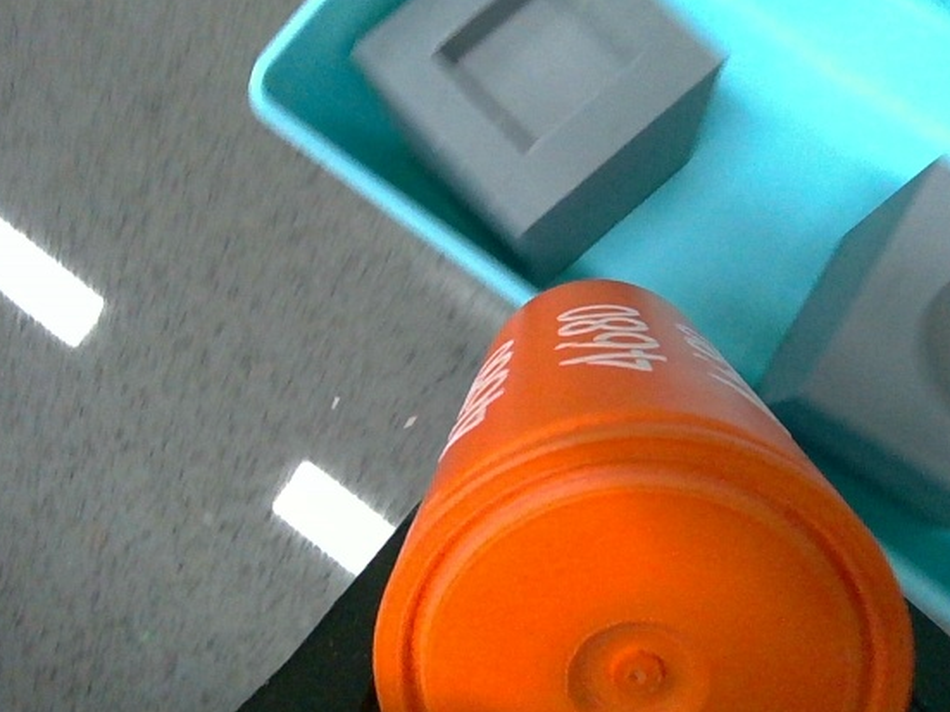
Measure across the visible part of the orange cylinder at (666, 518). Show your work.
Actual size ≈ 3.8 cm
Edge pixels: (416, 518), (859, 518)
Size in pixels = 859 - 416 = 443 px
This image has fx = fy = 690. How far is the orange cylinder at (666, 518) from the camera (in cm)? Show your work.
Depth = focal length * actual size / size in pixels = 690 * 3.8 / 443 = 5.9 cm
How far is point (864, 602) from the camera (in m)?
0.058
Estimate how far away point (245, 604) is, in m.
0.290
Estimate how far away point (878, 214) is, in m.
0.245
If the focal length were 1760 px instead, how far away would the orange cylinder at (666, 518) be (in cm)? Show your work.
Depth = focal length * actual size / size in pixels = 1760 * 3.8 / 443 = 15.1 cm
